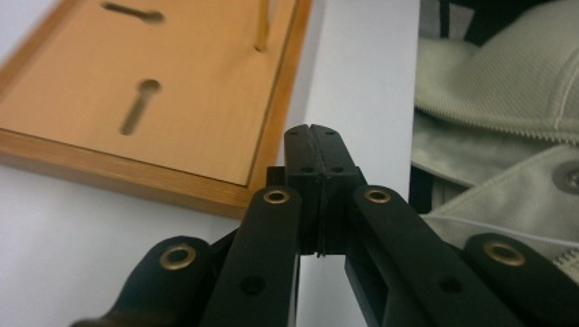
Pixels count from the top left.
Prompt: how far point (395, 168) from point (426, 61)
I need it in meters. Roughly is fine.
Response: 0.15 meters

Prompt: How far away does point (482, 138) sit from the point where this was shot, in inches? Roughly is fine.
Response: 7 inches

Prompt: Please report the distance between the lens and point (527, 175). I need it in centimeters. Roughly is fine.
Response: 16 centimeters

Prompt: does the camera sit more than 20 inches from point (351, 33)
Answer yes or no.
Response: No

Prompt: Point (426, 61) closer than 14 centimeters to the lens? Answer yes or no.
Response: No

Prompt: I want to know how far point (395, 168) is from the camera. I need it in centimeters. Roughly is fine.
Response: 16 centimeters

